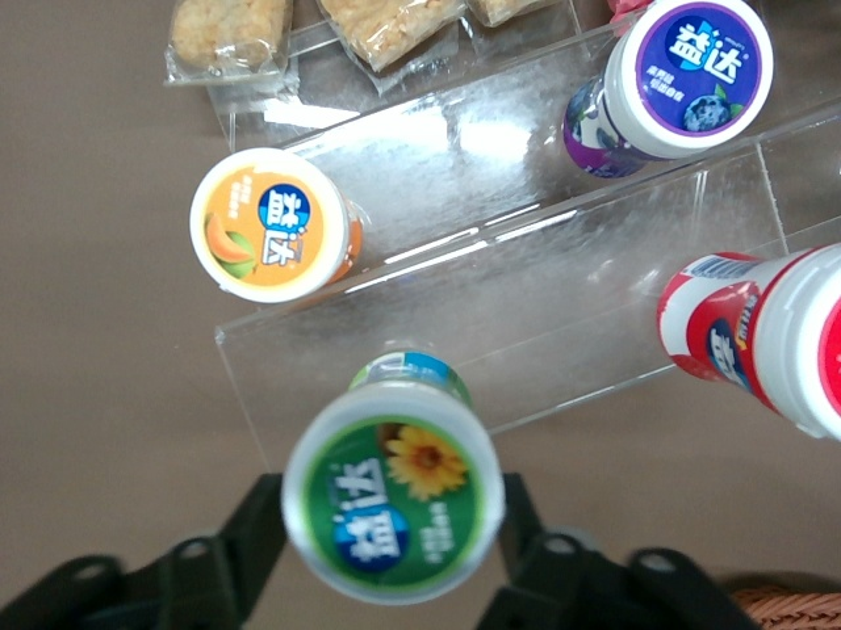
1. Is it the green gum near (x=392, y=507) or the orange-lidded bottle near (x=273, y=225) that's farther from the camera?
the orange-lidded bottle
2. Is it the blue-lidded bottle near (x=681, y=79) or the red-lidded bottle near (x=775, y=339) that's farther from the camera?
the blue-lidded bottle
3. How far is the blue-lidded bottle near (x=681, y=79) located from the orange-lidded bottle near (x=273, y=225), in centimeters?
15.1 cm
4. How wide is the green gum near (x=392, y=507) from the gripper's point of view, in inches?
2.2 in
